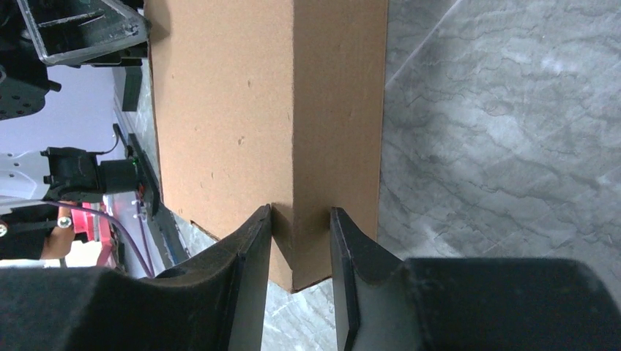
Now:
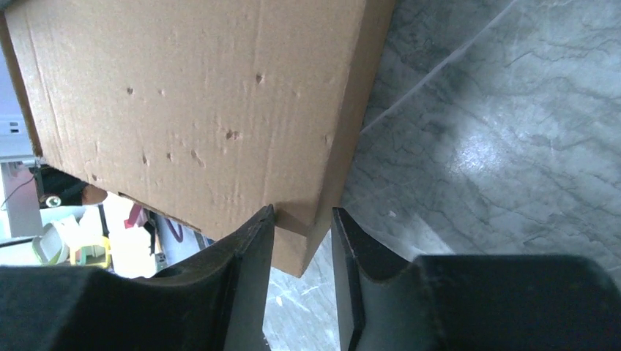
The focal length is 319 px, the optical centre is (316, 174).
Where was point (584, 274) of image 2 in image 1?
on the gripper
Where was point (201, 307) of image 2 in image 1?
on the gripper
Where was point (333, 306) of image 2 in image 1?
[300, 322]
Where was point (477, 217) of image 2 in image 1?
[401, 223]
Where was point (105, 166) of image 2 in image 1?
moved
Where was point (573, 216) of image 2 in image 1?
[461, 213]
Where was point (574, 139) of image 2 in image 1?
[454, 156]
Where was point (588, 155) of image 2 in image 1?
[463, 167]
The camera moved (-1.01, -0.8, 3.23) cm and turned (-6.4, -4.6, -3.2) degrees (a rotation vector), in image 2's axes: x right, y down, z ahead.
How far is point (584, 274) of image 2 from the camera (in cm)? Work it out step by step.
Match in image 1: it moves with the camera, so can't triangulate
Depth by eye ≈ 3.3 cm
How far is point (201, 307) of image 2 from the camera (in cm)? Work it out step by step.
Match in image 1: it moves with the camera, so can't triangulate
Depth by eye ≈ 5.5 cm
